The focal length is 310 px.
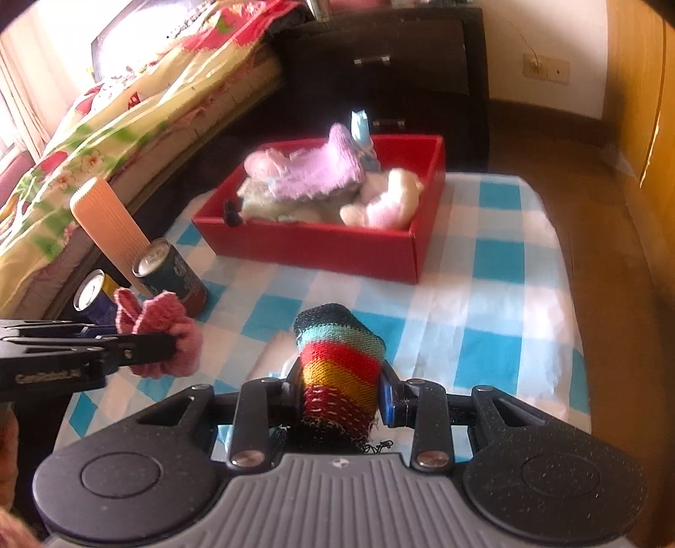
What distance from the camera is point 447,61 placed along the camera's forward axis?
0.54 metres

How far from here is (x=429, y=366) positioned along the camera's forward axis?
0.25 metres

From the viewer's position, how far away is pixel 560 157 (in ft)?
2.54

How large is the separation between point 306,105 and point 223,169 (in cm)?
34.2

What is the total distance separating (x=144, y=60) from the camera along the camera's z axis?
76.2cm

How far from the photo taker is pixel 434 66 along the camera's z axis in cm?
56.3

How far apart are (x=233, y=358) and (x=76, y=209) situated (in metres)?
0.25

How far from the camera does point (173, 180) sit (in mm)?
529

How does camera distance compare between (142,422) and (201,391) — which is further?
(201,391)

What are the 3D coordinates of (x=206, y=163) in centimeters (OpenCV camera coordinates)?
(-28.5, -27.8, 59.1)

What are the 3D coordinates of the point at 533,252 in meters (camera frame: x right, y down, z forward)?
(0.205, -0.043, 0.286)

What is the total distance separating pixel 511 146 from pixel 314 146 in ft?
2.60

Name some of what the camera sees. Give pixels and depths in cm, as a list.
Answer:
- checked worktop (498, 304): 26.8 cm
- rainbow-striped knit sock (339, 358): 11.4 cm

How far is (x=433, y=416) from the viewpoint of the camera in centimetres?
7.3

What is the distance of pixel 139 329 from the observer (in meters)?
0.17

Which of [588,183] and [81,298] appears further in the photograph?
[588,183]

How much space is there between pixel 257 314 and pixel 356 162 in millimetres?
189
